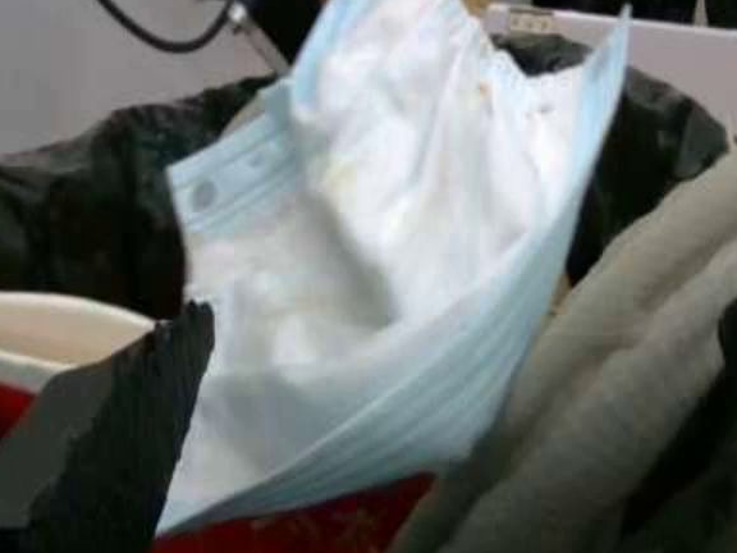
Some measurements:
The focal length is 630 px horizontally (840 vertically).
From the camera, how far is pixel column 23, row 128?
58.4 centimetres

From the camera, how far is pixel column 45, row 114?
58.2 centimetres

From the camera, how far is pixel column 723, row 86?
59.4 centimetres

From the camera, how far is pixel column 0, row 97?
57.5 centimetres

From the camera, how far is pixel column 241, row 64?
56.4 centimetres

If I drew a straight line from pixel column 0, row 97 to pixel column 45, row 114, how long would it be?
3.6 centimetres

